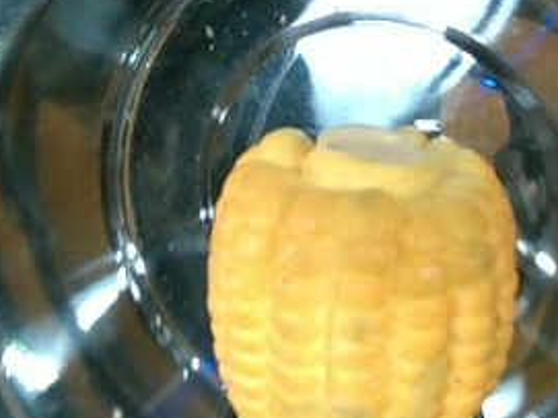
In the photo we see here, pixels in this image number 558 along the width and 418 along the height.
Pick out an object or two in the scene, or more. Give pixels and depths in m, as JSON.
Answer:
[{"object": "orange-yellow corn", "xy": [363, 285], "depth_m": 0.131}]

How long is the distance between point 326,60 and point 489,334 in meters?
0.193

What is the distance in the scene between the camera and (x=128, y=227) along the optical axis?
32.5 centimetres

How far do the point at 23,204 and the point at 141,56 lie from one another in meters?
0.064

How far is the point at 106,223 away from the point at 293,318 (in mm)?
194

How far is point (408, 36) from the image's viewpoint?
293mm

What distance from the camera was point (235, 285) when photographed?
5.62 inches

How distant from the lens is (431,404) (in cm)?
13.7

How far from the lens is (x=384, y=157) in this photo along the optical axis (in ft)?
0.466

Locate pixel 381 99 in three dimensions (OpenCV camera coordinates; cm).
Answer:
(4.0, -4.2, 30.5)

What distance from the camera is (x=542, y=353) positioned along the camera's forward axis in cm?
29.6

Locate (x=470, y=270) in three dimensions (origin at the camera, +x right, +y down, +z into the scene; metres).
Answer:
(0.031, 0.010, 0.128)

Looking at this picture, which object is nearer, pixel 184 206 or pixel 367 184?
pixel 367 184

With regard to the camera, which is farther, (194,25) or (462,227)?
(194,25)

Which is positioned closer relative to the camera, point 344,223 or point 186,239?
point 344,223

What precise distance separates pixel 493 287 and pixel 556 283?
18.2 cm

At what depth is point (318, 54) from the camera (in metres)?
0.306

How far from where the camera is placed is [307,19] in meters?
0.301
